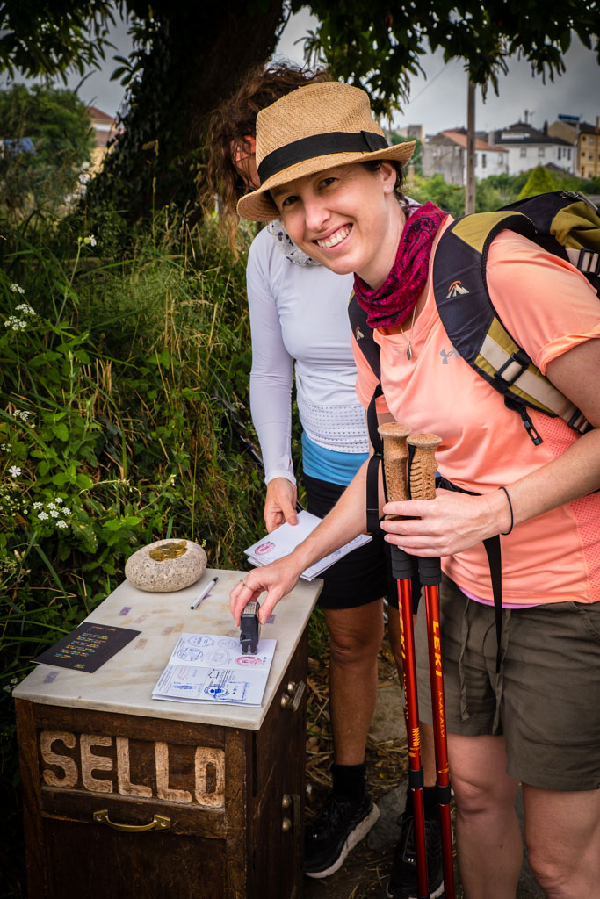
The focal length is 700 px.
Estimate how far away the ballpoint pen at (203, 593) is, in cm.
209.4
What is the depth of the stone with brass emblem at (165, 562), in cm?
211.9
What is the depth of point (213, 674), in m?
1.677
